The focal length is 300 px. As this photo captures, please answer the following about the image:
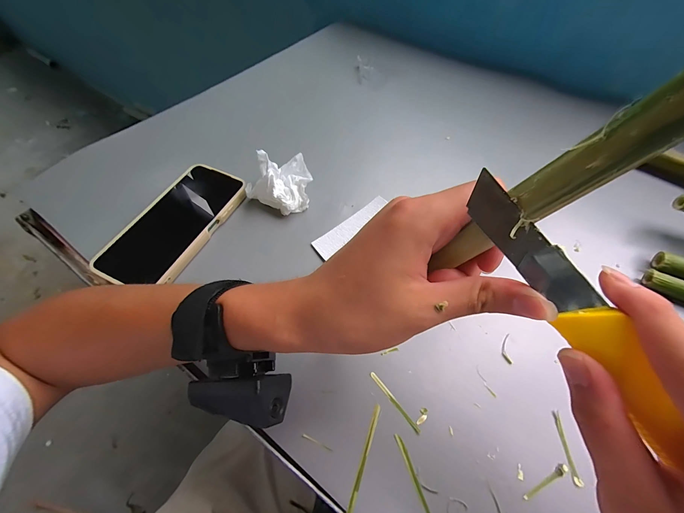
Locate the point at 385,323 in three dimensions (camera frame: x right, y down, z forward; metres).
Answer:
(0.022, 0.034, 0.148)

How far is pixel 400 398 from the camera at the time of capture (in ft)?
0.816

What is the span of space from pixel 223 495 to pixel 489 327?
1.370 feet

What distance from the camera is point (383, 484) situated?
0.708 feet

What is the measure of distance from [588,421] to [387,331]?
93 millimetres

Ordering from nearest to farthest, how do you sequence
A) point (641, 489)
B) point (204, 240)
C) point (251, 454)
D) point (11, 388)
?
point (641, 489), point (11, 388), point (204, 240), point (251, 454)

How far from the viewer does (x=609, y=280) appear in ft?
0.430

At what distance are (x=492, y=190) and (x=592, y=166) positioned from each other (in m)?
0.034

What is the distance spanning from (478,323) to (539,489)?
0.128 metres

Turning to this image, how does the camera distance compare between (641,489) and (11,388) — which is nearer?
(641,489)

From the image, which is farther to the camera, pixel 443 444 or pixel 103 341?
pixel 443 444

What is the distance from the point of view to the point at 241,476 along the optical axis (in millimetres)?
422

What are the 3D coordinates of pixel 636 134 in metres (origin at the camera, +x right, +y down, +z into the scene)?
(0.099, -0.041, 0.100)

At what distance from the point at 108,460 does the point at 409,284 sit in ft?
3.833

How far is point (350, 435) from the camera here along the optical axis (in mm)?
234

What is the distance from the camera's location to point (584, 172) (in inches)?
4.37

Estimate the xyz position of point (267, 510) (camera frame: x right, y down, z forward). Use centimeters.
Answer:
(-10.3, 35.4, 41.1)

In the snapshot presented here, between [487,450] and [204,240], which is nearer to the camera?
[487,450]

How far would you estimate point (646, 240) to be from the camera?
382 mm

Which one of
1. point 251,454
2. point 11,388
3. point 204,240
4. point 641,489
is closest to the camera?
point 641,489

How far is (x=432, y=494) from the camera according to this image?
216mm

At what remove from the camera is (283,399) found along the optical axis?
0.193m

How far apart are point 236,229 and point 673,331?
0.337 m
